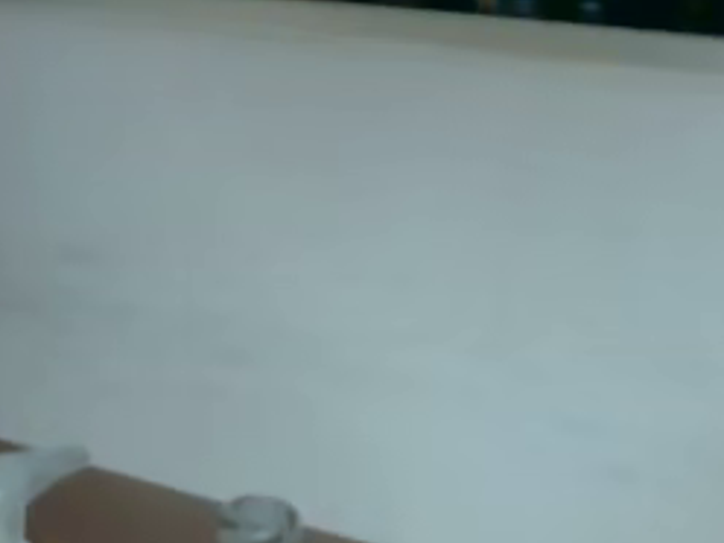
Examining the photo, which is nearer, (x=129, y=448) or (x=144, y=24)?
(x=144, y=24)

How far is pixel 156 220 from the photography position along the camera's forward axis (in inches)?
29.61

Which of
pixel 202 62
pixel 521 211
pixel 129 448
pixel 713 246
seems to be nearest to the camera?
pixel 713 246

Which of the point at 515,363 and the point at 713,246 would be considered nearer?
the point at 713,246

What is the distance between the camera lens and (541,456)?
659mm

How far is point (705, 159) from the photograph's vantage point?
22.82 inches

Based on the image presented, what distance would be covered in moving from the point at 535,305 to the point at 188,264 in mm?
274

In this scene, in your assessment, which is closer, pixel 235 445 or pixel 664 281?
pixel 664 281

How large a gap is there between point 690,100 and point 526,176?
0.383 feet

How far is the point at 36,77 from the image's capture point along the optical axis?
777 millimetres

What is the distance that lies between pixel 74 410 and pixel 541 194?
0.436 metres

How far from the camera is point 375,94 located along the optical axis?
0.663 metres

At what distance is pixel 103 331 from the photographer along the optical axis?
2.590 feet

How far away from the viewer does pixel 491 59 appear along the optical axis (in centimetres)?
62.4

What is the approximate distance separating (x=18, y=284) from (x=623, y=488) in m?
0.512

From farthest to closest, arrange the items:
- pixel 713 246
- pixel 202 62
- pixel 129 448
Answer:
1. pixel 129 448
2. pixel 202 62
3. pixel 713 246

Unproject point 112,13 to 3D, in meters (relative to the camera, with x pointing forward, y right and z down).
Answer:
(0.737, -0.194, -0.202)

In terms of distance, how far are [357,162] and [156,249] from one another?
187mm

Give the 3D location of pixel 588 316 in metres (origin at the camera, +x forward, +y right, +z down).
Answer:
(0.628, 0.151, 0.030)

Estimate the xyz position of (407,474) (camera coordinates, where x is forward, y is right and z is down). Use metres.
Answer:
(0.703, 0.034, 0.146)

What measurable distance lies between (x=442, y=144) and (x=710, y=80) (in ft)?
0.599

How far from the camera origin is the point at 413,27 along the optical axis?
25.34 inches

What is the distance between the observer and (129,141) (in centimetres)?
75.0
